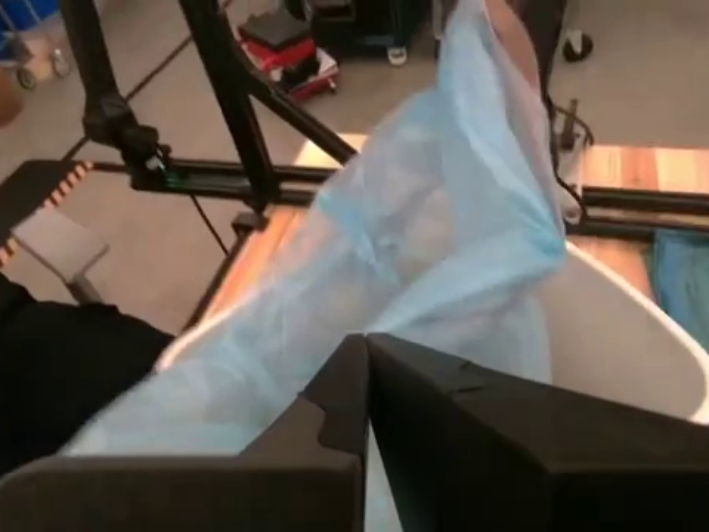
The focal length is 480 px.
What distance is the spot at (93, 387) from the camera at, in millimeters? About 688 millimeters.
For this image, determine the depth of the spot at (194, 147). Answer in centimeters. It's about 223.3 centimeters away.
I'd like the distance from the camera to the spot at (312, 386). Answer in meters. Its depth is about 0.078 meters.
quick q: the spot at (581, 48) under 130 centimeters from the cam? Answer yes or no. no
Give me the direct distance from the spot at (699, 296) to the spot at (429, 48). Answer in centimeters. About 225.4 centimeters.
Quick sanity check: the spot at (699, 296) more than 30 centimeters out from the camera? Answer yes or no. yes
